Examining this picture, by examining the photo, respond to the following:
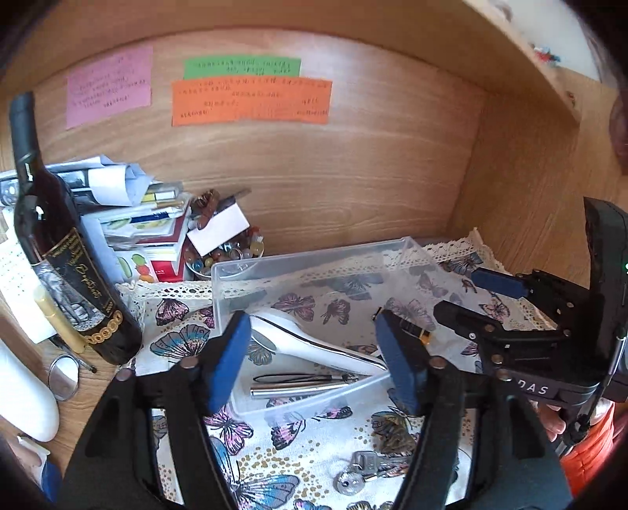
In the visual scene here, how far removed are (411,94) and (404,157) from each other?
11.3 cm

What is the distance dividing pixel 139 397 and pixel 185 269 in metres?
0.244

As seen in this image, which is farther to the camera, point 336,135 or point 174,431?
point 336,135

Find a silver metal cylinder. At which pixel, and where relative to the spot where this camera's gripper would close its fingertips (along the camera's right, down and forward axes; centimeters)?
(298,389), offset (-1.5, 9.9, 7.8)

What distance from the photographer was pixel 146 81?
18.5cm

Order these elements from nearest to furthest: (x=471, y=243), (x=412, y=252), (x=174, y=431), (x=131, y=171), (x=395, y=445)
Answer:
(x=174, y=431)
(x=395, y=445)
(x=131, y=171)
(x=412, y=252)
(x=471, y=243)

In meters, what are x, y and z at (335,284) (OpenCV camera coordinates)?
(0.030, 0.044, 0.336)

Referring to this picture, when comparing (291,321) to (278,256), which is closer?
(291,321)

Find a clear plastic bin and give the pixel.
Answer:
[315,274]

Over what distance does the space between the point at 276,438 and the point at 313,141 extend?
35.7 centimetres

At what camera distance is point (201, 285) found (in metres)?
0.265

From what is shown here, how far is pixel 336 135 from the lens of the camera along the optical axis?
317 millimetres

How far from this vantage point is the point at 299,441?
16.6 centimetres

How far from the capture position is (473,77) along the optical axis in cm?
24.1

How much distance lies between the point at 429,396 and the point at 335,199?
0.347 meters

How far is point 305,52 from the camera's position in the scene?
0.746 feet

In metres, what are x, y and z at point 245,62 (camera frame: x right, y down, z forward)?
(-0.084, -0.234, 0.217)

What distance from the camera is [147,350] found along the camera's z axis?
0.663 feet

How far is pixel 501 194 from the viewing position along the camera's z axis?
1.114 ft

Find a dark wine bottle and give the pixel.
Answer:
(59, 251)
